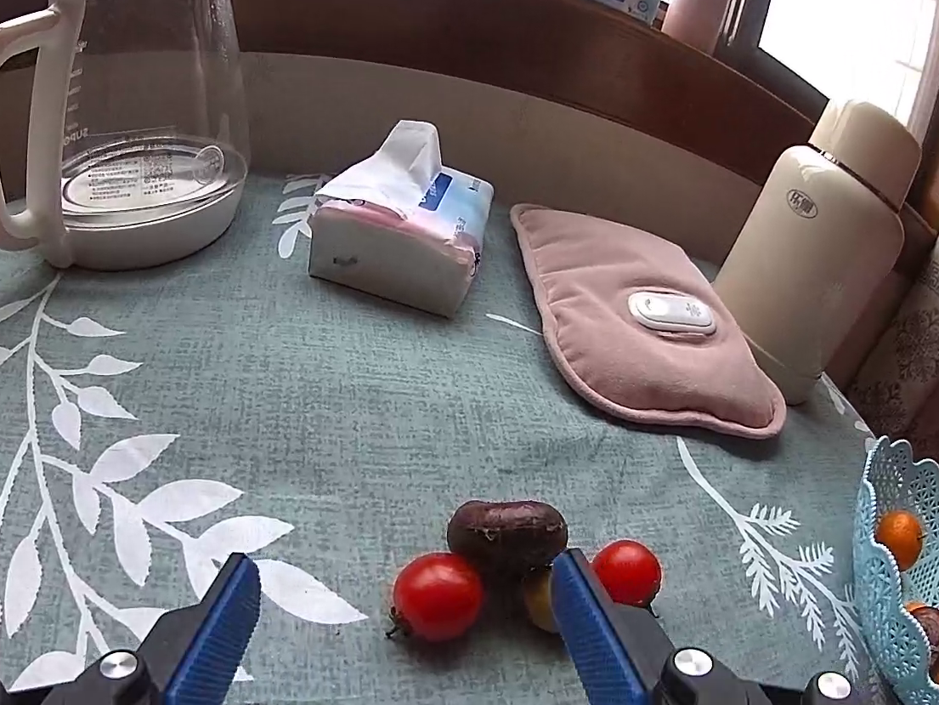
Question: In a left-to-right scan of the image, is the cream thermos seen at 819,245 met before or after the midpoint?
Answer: After

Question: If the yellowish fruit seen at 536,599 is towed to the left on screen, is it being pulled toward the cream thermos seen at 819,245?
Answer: No

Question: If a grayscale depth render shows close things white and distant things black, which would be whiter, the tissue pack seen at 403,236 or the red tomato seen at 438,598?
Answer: The red tomato

